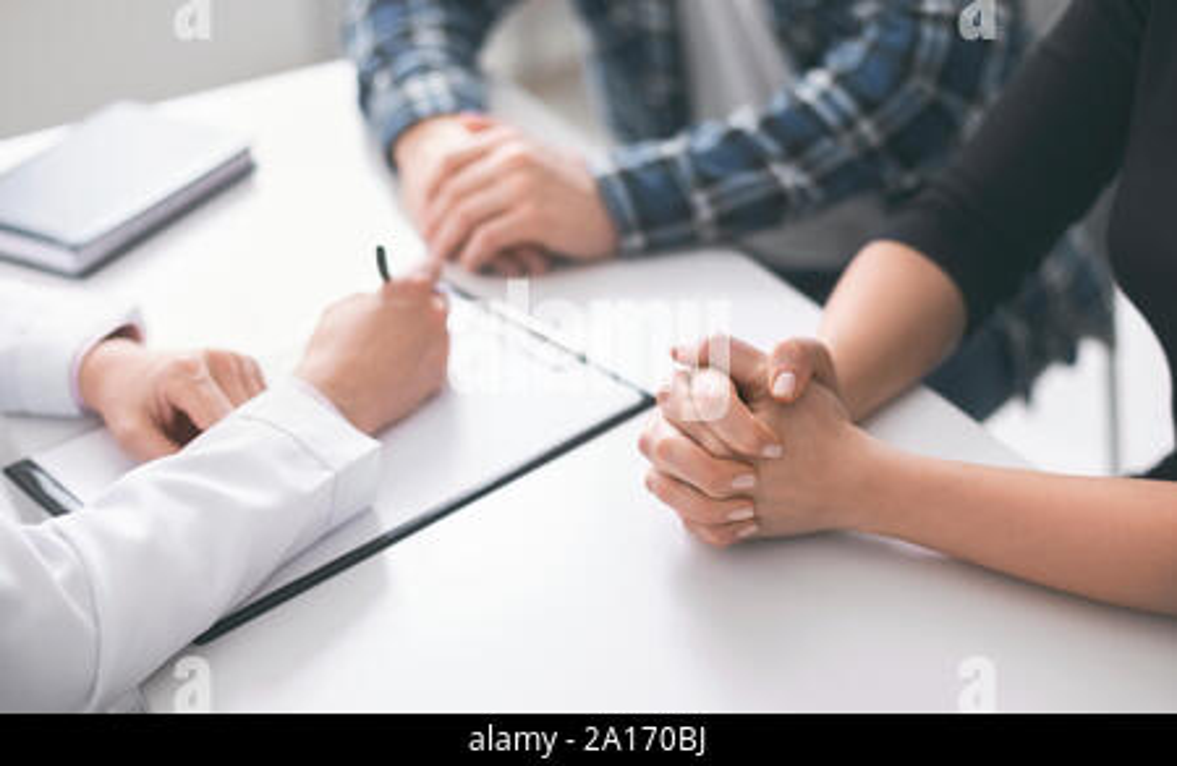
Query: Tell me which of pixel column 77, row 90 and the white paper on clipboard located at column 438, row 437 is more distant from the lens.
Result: pixel column 77, row 90
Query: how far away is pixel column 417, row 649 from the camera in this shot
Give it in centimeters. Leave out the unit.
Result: 83.6
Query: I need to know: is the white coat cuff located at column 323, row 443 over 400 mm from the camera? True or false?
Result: true
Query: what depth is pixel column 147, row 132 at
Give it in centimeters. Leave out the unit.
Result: 118.1
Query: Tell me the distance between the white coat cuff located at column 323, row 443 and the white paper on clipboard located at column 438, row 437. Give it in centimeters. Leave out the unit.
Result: 7.6
